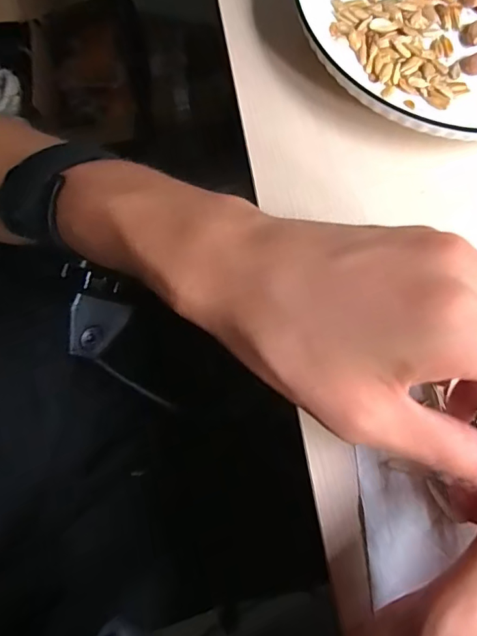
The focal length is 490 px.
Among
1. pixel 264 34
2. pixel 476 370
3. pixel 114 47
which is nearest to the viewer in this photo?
pixel 476 370

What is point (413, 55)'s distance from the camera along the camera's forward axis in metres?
0.227

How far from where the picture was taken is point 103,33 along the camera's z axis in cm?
88.9

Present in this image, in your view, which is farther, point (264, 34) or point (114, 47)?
point (114, 47)

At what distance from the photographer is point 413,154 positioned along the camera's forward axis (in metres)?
0.239

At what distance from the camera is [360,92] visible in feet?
0.705

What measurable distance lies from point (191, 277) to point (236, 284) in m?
0.019

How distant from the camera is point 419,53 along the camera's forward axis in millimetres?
227

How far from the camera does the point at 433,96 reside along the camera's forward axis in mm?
228

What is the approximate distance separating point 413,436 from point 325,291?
0.184ft

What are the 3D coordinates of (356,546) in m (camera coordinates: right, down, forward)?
(0.052, 0.092, 0.223)

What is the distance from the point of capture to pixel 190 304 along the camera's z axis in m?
0.179

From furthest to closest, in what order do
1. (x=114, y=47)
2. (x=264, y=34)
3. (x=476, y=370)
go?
(x=114, y=47), (x=264, y=34), (x=476, y=370)

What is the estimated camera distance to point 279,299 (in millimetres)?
159

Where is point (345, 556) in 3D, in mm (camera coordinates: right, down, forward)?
(48, 96, 224)

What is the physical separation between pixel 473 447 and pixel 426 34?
0.210 metres

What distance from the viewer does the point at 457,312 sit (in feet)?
0.438

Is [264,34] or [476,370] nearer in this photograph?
[476,370]

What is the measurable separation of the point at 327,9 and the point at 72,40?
854 millimetres

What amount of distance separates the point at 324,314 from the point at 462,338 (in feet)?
0.137

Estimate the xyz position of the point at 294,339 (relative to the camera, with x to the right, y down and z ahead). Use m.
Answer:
(0.019, 0.005, 0.159)

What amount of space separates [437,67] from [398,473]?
0.203 metres
